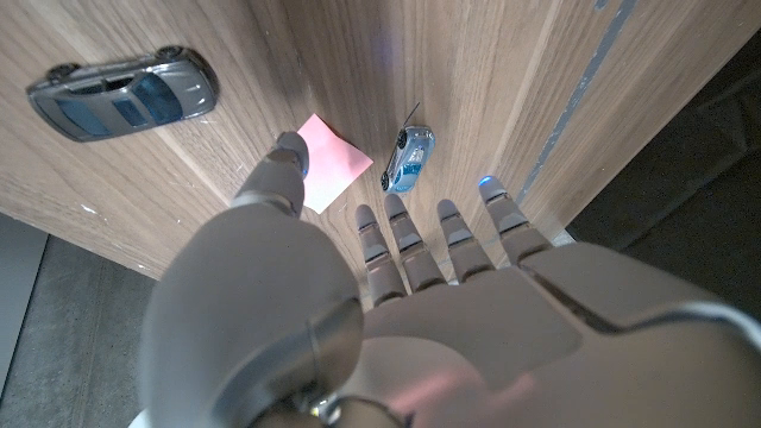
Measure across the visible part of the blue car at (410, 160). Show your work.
Actual size ≈ 3.1 cm
Opposite edges: (394, 154), (423, 166)
Apparent size = √((423 - 394)² + (166 - 154)²) = 31 px
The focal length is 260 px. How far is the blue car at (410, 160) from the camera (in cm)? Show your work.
Depth = focal length × actual size / apparent size = 260 × 3.1 / 31 = 26.0 cm
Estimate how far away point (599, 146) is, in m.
0.400
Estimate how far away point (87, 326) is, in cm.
80.2
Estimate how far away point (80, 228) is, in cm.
19.3
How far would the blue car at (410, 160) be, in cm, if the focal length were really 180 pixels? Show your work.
Depth = focal length × actual size / apparent size = 180 × 3.1 / 31 = 18.0 cm
